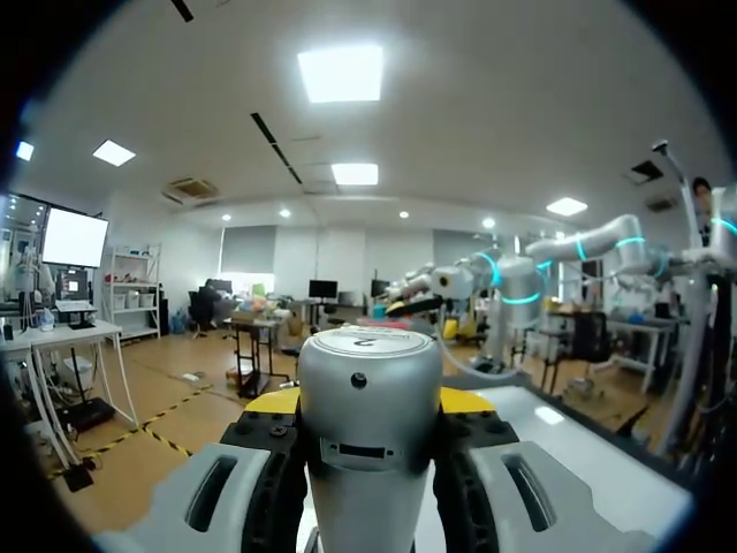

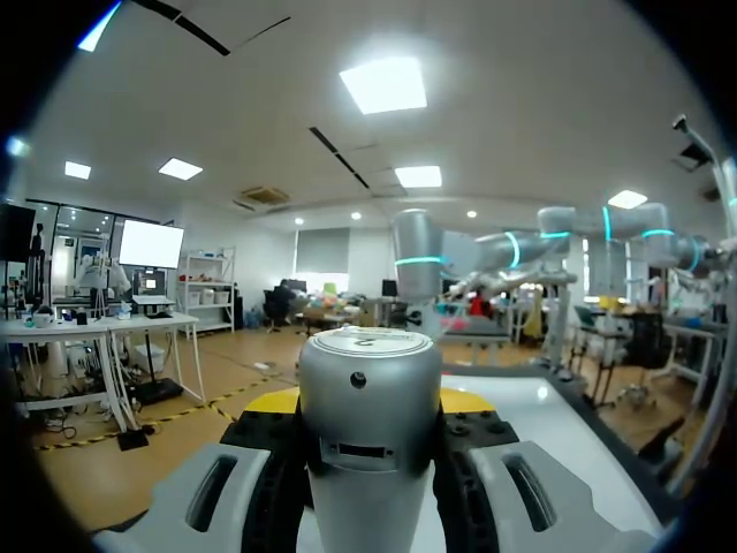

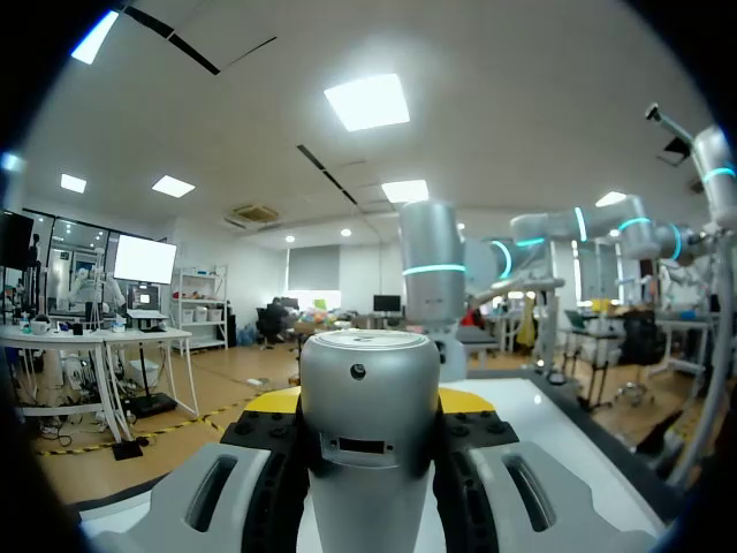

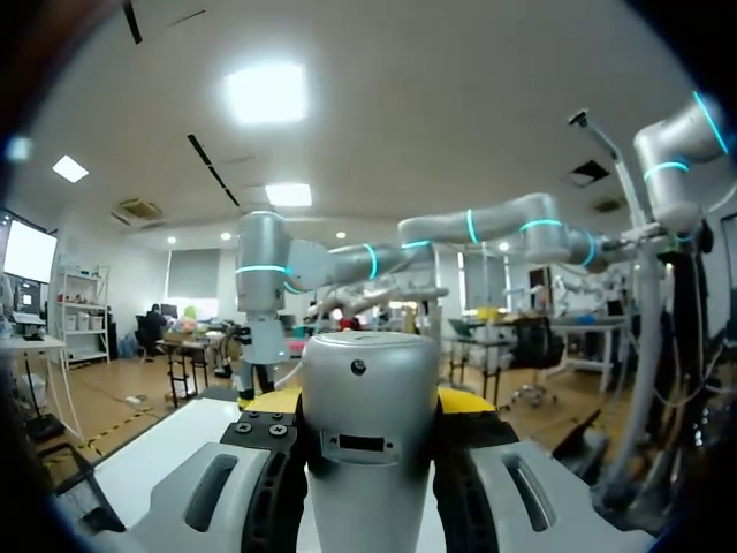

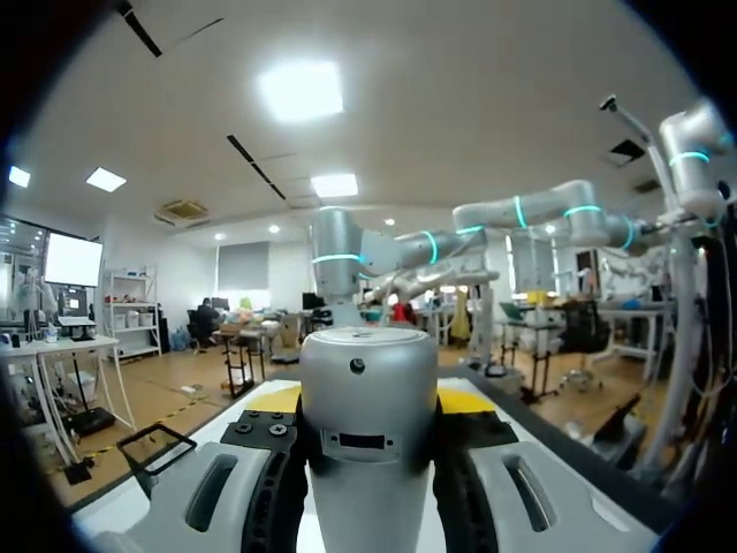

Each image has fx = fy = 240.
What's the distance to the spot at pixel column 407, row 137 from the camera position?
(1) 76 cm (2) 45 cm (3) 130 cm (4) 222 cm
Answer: 4
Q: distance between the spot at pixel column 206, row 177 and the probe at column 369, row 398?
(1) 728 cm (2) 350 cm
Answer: 2
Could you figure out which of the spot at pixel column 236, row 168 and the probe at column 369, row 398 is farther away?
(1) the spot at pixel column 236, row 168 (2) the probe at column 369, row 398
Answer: 1
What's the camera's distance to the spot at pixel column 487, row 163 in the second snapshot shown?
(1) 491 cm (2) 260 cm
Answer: 2
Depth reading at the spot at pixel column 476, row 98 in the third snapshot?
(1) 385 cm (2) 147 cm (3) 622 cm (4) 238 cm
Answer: 2
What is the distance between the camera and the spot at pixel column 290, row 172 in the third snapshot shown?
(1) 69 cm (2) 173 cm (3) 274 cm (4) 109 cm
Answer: 3
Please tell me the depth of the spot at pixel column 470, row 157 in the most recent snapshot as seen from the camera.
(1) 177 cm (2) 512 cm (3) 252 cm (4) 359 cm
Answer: 3
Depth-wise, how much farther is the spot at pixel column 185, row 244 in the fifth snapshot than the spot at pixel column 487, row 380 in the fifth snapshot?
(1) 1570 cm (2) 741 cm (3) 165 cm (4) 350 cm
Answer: 4
